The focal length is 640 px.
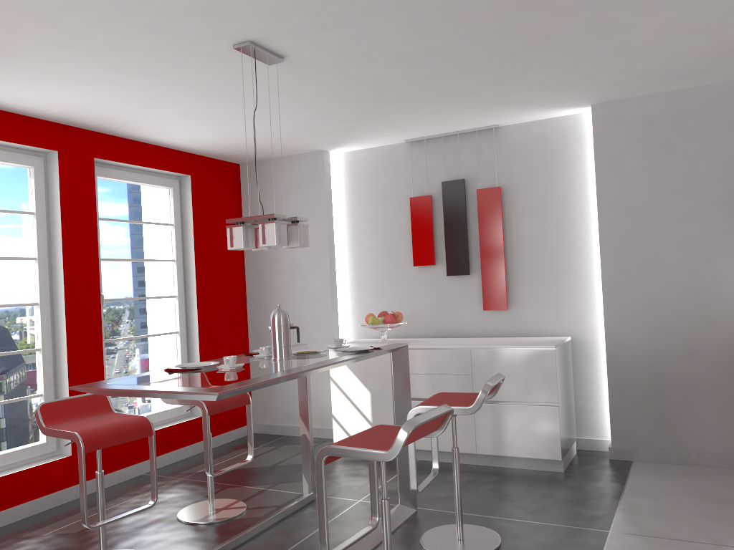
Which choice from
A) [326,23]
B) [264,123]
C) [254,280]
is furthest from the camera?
[254,280]

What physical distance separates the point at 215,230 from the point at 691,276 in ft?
12.8

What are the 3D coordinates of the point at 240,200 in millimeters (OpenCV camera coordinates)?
(-1223, -717, 6144)

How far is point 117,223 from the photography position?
497 centimetres

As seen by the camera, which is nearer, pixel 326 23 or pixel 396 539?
pixel 326 23

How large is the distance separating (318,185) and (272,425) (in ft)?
7.49

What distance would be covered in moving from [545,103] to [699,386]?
224cm

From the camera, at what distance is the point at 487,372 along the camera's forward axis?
4.57 metres

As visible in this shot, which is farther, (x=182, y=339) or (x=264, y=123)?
(x=182, y=339)

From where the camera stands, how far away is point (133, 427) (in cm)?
319

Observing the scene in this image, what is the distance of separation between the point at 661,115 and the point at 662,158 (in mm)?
301

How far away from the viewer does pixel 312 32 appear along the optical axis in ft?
10.1

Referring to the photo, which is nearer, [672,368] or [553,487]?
[553,487]

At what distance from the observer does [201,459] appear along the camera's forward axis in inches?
206

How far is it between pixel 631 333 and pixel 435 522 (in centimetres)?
204

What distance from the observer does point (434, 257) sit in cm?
541

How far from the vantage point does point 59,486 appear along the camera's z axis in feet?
14.0

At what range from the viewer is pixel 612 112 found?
4.60 metres

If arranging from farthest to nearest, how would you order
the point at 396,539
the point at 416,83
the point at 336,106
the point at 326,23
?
1. the point at 336,106
2. the point at 416,83
3. the point at 396,539
4. the point at 326,23

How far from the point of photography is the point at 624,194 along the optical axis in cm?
457

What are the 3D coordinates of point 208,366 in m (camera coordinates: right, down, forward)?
(-0.77, 0.44, 3.07)

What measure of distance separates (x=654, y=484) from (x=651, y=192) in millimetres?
1977

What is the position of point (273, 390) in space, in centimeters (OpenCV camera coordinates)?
(-88, 109, 601)
